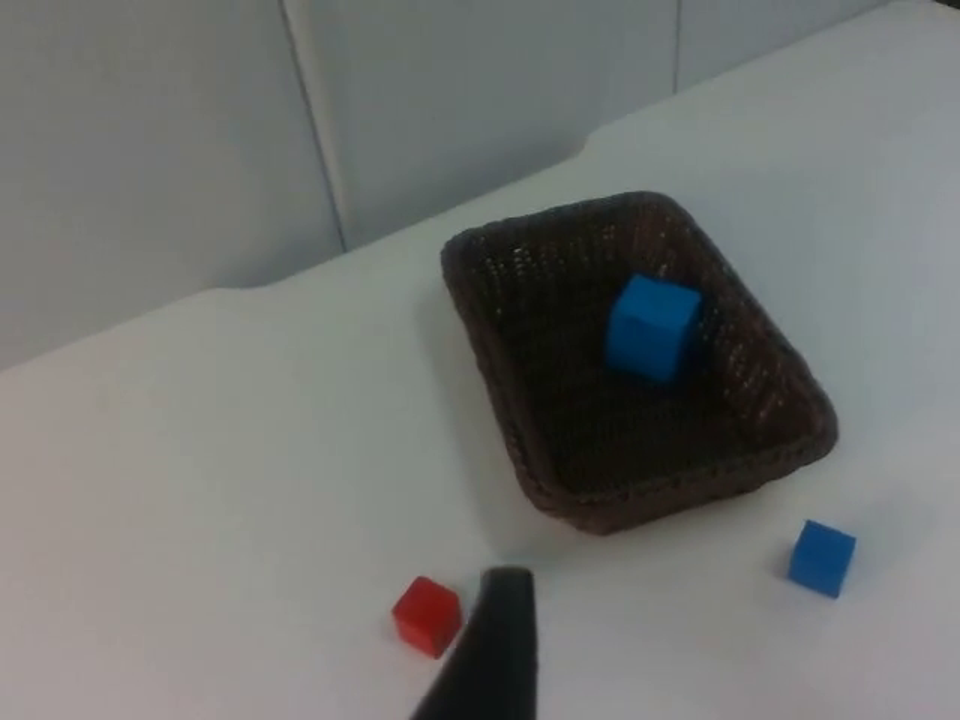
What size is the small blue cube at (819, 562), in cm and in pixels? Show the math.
Actual size ~ 3.7 cm
Edges: (810, 589), (832, 529)
Size in pixels = sqrt((832 - 810)**2 + (589 - 529)**2) = 64 px
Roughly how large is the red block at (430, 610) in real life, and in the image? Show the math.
Actual size ~ 3.6 cm
Edges: (410, 643), (446, 588)
Size in pixels = sqrt((446 - 410)**2 + (643 - 588)**2) = 66 px
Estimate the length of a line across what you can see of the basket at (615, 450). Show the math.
Actual size ~ 19.6 cm
Edges: (492, 404), (758, 306)
Size in pixels = sqrt((758 - 492)**2 + (404 - 306)**2) = 283 px
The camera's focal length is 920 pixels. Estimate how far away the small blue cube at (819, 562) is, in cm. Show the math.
Distance from the camera = focal length * actual size / size in pixels = 920 * 3.7 / 64 = 53.2 cm
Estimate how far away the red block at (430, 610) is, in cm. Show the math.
Distance from the camera = focal length * actual size / size in pixels = 920 * 3.6 / 66 = 50.2 cm
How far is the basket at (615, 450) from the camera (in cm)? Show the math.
Distance from the camera = focal length * actual size / size in pixels = 920 * 19.6 / 283 = 63.7 cm
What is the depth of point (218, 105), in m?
0.709
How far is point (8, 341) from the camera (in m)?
0.720
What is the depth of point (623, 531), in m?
0.581
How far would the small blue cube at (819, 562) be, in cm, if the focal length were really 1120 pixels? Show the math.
Distance from the camera = focal length * actual size / size in pixels = 1120 * 3.7 / 64 = 64.8 cm
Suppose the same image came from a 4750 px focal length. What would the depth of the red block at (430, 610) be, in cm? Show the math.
Distance from the camera = focal length * actual size / size in pixels = 4750 * 3.6 / 66 = 259.1 cm
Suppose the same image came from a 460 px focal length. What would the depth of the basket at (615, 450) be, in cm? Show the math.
Distance from the camera = focal length * actual size / size in pixels = 460 * 19.6 / 283 = 31.9 cm
